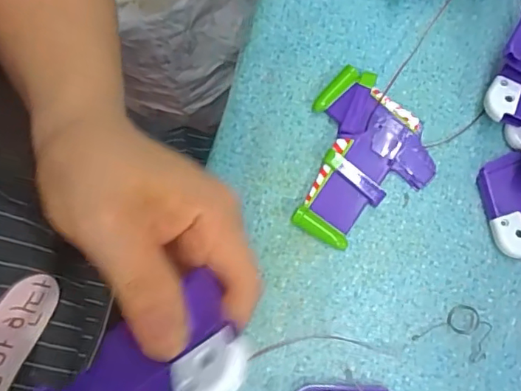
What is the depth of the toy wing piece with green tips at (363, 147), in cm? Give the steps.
Edge pixels: (292, 224), (407, 109)
Actual size ≈ 10.3 cm
Size in pixels = √((407 - 292)² + (224 - 109)²) = 163 px
Focal length ≈ 530 px
Distance from the camera = focal length · actual size / size in pixels = 530 · 10.3 / 163 = 33.5 cm
